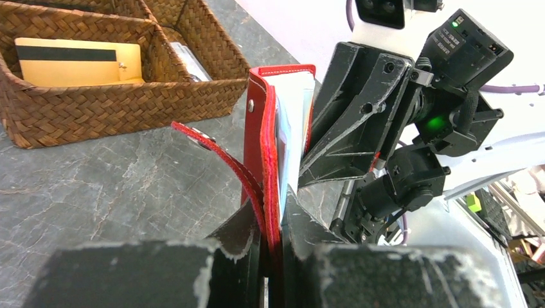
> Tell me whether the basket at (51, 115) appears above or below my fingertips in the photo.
above
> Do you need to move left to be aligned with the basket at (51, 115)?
yep
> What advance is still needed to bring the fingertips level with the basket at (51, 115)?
9.2 cm
